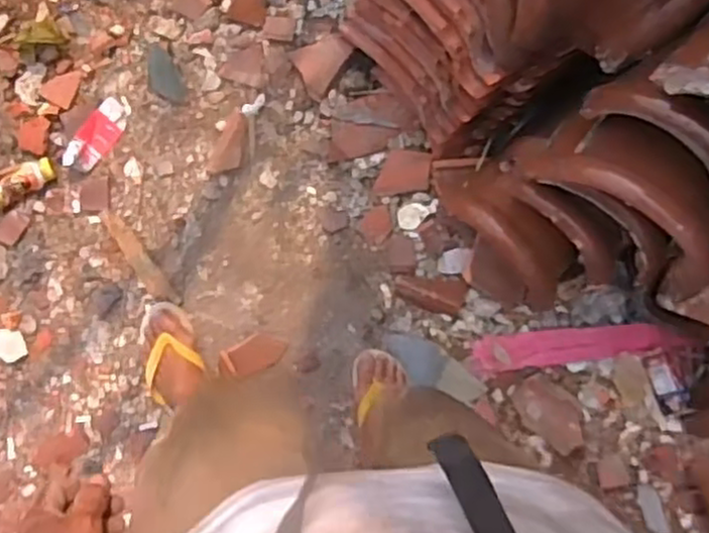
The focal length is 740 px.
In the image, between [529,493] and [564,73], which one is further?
[564,73]

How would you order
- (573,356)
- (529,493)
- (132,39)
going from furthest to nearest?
(573,356)
(132,39)
(529,493)

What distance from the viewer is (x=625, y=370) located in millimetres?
1293

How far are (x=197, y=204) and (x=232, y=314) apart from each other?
0.191 metres

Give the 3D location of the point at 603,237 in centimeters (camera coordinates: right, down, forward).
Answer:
(34.5, -4.7, 107.9)

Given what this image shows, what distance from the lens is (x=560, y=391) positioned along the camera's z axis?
128.1 cm

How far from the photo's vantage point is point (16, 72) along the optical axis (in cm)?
116.2

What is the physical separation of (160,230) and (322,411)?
0.394 meters

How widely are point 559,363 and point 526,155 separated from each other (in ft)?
1.333

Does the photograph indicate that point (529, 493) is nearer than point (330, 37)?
Yes

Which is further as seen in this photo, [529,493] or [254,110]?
[254,110]

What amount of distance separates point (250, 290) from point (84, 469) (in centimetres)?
39.4

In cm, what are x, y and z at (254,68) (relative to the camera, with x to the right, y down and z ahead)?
(-16.7, -33.0, 118.5)

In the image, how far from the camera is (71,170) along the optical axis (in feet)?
3.878

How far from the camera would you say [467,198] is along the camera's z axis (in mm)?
1190

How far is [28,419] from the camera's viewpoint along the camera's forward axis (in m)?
1.233

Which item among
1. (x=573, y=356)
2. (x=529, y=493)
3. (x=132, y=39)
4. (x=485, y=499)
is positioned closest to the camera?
(x=485, y=499)

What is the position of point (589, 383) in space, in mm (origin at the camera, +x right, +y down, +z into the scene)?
(378, 181, 1289)

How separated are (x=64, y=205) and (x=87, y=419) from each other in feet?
1.162

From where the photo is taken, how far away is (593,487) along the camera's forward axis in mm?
1292

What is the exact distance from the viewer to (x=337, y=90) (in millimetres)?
1204

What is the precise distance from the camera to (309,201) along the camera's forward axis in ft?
4.018

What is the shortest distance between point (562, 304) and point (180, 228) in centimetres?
64.7
